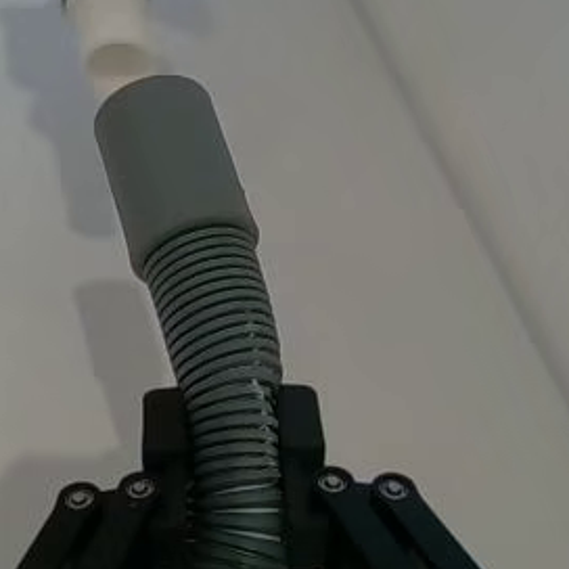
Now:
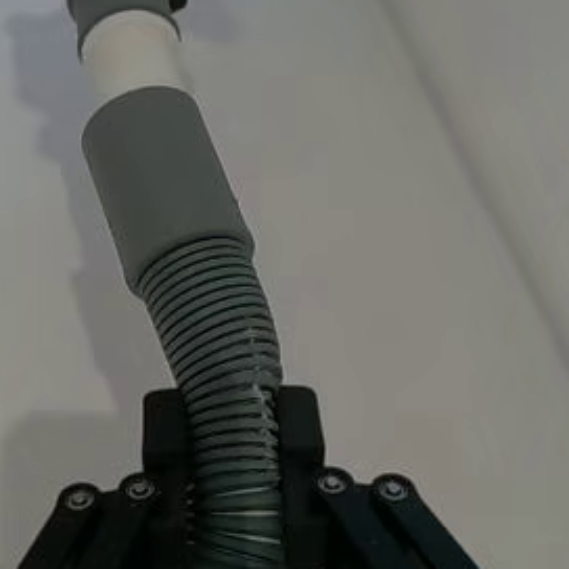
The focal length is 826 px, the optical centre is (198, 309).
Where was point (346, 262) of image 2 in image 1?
[313, 228]
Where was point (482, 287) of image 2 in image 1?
[440, 254]
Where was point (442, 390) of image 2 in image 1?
[401, 341]
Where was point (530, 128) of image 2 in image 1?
[487, 113]
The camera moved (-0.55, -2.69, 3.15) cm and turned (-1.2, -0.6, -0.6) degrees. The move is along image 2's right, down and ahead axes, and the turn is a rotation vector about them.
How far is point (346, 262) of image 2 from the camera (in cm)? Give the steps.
Match in image 1: (313, 228)
Lens distortion: small
Without the rotation = (313, 228) rotated by (1.2, 0.6, 0.6) degrees = (323, 212)
Disparity in y = 212 − 262 = -50 px
Pixels from centre = 212 − 309 = -97 px
Depth = (focal length × move down − pixels from centre × move ahead) ÷ disparity = (826 × (-2.69) − (-97) × 3.15) ÷ (-50) = (-2221.94 − (-305.55)) ÷ (-50) = -1916.39 ÷ (-50) = 38.3 cm
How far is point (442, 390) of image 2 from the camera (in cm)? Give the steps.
Match in image 1: (401, 341)
Lens distortion: small
Without the rotation = (401, 341) rotated by (1.2, 0.6, 0.6) degrees = (410, 326)
Disparity in y = 326 − 390 = -64 px
Pixels from centre = 326 − 309 = 17 px
Depth = (focal length × move down − pixels from centre × move ahead) ÷ disparity = (826 × (-2.69) − 17 × 3.15) ÷ (-64) = (-2221.94 − 53.55) ÷ (-64) = -2275.49 ÷ (-64) = 35.6 cm
